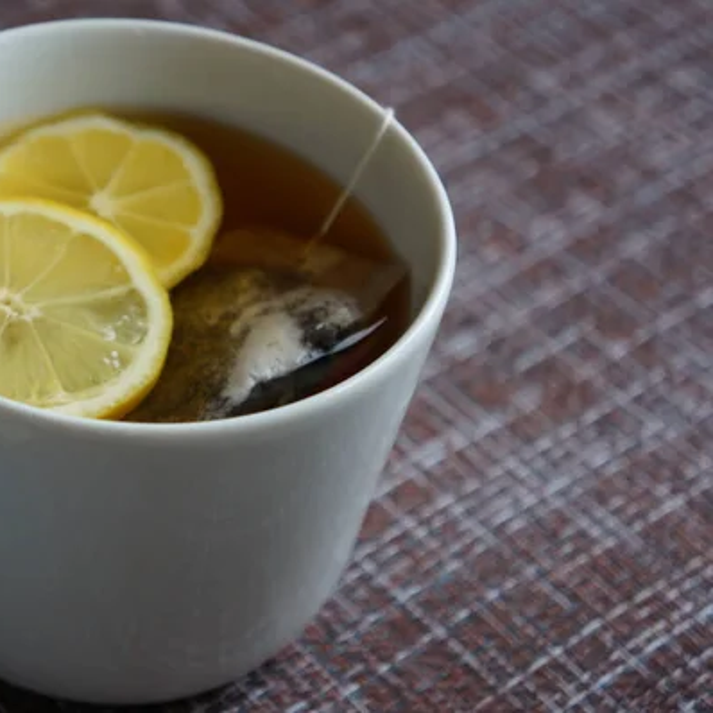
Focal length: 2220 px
The camera depth at the mug rim is 0.29m.
The estimated depth of the lemon slice @ (25, 303) from the camera is 0.33m.
Between the tea bag string and the white ceramic mug, the one closer to the camera is the white ceramic mug.
In this photo, of the point at (710, 506) and the point at (140, 473), the more distant one is the point at (710, 506).
Seen from the camera, the point at (670, 550) lies at a depth of 0.37m.
The estimated depth of the point at (341, 418) from the camera is 0.30m.
The depth of the tea bag @ (274, 321) is 0.34m.
